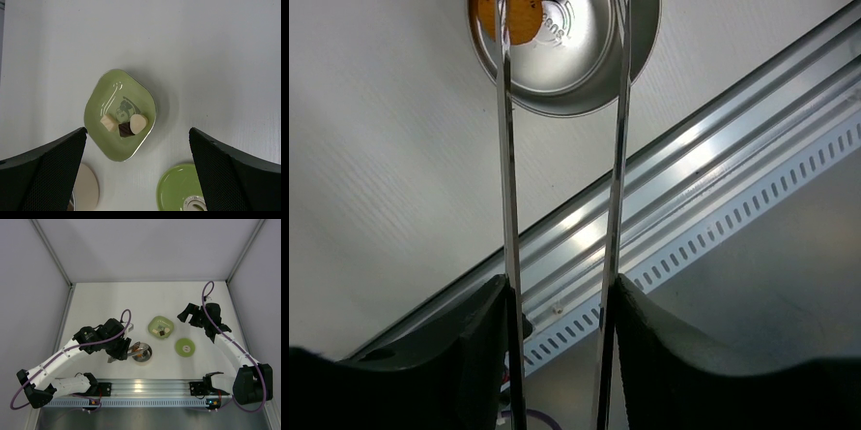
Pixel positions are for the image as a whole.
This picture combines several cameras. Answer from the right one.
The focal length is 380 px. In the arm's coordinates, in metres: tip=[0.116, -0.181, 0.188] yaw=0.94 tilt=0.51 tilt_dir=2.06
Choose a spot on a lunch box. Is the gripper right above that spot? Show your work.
Lunch box: at (577, 58)
Going straight down, the gripper lands at: (509, 169)
Error right in the picture ≈ 0.054 m
Error up in the picture ≈ 0.083 m
Picture right, in the arm's axes = (cos(yaw), sin(yaw)) = (cos(0.94), sin(0.94)) = (0.590, 0.808)
Picture up, in the arm's axes = (-sin(yaw), cos(yaw)) = (-0.808, 0.590)
Move = error right · picture right + error up · picture up = 0.054 · (0.590, 0.808) + 0.083 · (-0.808, 0.590) = (-0.035, 0.093) m
New position = tip + move = (0.116, -0.181) + (-0.035, 0.093) = (0.081, -0.088) m
Length of the move = √((-0.035)² + 0.093²) = 0.099 m
Lined up (within 0.02 m)? 0.099 ≥ 0.02, so no
